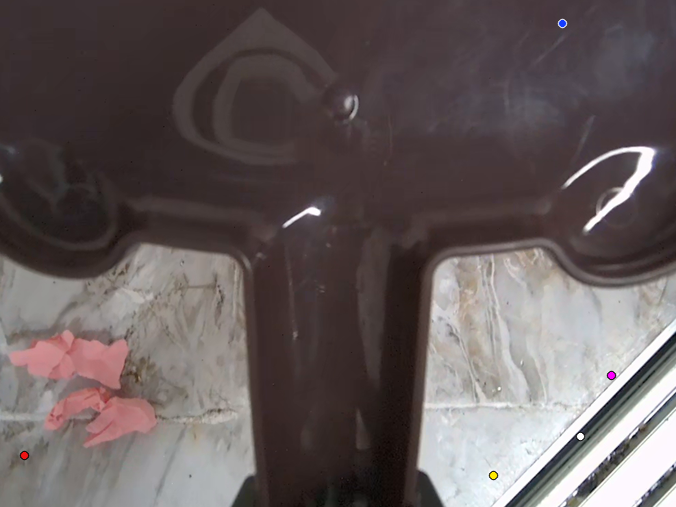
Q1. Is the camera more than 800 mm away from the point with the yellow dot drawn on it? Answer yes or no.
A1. No

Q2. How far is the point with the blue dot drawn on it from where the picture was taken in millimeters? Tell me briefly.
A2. 70 mm, roughly.

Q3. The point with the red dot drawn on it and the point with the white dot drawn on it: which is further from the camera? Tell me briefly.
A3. I'd go with the point with the red dot drawn on it.

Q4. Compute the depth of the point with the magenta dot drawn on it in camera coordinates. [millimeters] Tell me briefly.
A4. It's 328 mm away.

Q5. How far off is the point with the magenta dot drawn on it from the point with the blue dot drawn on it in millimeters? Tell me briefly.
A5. My estimate is 322 mm.

